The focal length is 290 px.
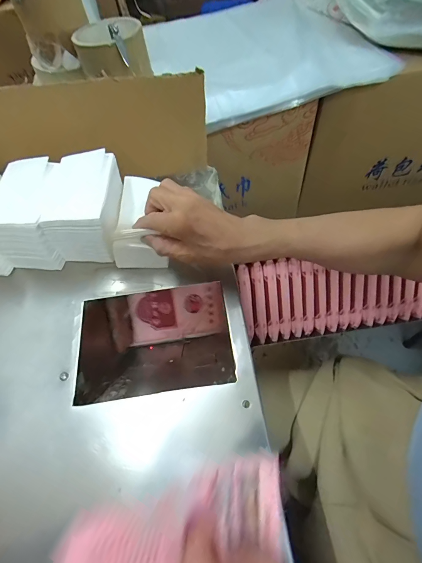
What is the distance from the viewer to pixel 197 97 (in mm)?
348

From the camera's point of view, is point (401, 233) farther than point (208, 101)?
No

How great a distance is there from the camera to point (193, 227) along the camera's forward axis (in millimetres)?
301

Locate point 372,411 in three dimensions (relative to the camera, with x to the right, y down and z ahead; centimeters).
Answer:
(21.9, 17.5, 39.7)

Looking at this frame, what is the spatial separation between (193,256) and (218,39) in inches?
19.85

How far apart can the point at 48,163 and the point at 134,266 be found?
0.16 meters

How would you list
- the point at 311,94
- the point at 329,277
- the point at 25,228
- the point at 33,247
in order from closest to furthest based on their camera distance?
the point at 25,228
the point at 33,247
the point at 329,277
the point at 311,94

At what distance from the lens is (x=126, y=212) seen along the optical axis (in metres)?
0.37

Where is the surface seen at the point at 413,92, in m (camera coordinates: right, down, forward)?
(0.341, -0.318, 0.494)

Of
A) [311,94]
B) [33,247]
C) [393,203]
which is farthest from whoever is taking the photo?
[393,203]

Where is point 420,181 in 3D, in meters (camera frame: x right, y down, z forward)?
(0.474, -0.225, 0.662)

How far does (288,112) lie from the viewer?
482 millimetres

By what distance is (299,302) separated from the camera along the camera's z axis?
16.80 inches

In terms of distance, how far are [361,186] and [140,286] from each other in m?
0.55

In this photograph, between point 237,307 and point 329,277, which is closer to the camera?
point 237,307

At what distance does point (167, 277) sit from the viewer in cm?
37.7

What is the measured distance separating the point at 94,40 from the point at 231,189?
0.33 m

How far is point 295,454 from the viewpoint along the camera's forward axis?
0.44m

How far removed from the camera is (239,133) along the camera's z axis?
1.674ft

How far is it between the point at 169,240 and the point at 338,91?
1.228ft

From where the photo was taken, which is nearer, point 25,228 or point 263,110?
point 25,228

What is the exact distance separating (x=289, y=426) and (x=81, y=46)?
0.62m

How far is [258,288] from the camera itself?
422 mm
